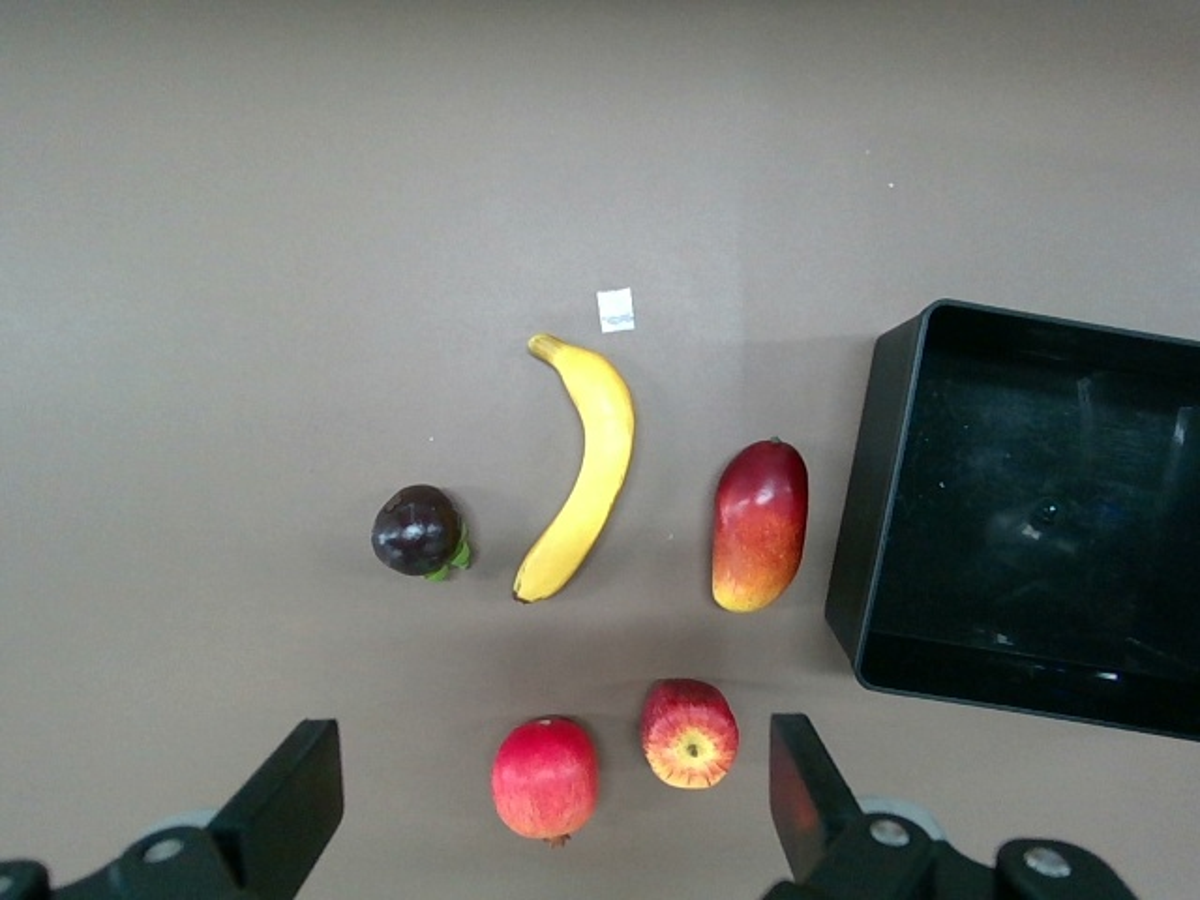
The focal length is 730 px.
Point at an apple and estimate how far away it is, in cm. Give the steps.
Position in the image: (689, 726)
Edge pixels: (690, 679), (690, 788)
Span in the image = 788 - 679 = 109 px
Physical span ≈ 7.1 cm
Depth = focal length * physical span / span in the image = 730 * 7.1 / 109 = 47.6 cm
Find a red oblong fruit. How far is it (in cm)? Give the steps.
Position in the image: (760, 516)
Edge pixels: (760, 441), (760, 608)
Span in the image = 608 - 441 = 167 px
Physical span ≈ 11.4 cm
Depth = focal length * physical span / span in the image = 730 * 11.4 / 167 = 49.8 cm
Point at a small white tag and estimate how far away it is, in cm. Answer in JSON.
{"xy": [614, 304], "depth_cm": 52.3}
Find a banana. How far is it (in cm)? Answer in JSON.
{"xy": [597, 389], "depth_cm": 49.5}
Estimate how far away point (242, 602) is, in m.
0.541
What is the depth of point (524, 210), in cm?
51.7
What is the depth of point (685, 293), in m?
0.523
